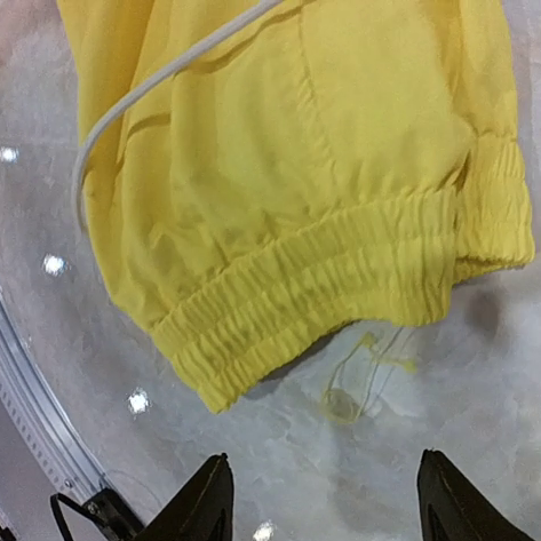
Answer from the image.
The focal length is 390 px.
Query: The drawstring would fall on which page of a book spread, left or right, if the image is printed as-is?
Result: left
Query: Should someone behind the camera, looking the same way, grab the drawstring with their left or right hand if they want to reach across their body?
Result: right
